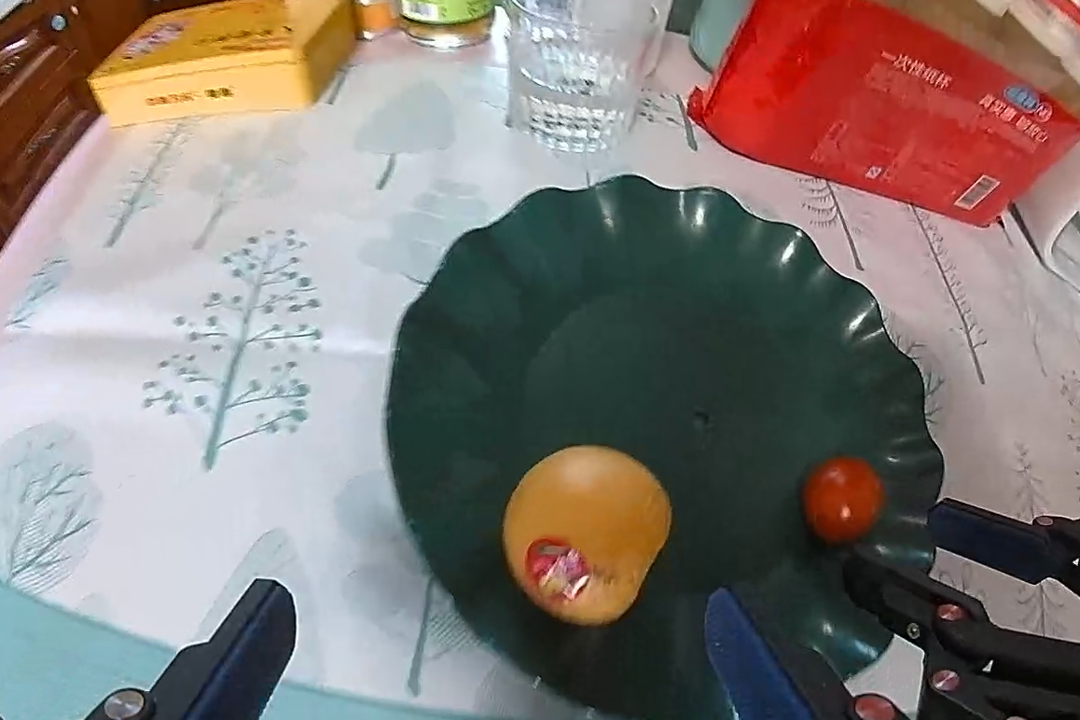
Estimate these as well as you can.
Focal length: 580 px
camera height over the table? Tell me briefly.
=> The camera is 20.9 centimetres above the table.
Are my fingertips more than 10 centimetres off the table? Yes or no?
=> no
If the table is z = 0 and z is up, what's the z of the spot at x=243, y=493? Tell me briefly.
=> The spot at x=243, y=493 is 0.0 centimetres above the table.
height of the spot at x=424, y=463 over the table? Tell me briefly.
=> The spot at x=424, y=463 is 2.0 centimetres above the table.
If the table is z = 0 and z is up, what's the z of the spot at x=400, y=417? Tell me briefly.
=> Relative to the table, the height of the spot at x=400, y=417 is 2.4 centimetres.
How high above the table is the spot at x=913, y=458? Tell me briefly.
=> The spot at x=913, y=458 is 2.1 centimetres above the table.
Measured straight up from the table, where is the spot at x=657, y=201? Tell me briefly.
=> Measured up from the table, the spot at x=657, y=201 is at 2.5 centimetres.
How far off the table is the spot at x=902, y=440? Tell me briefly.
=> The spot at x=902, y=440 is 1.9 centimetres above the table.
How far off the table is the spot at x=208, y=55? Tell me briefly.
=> The spot at x=208, y=55 is 4.7 centimetres above the table.
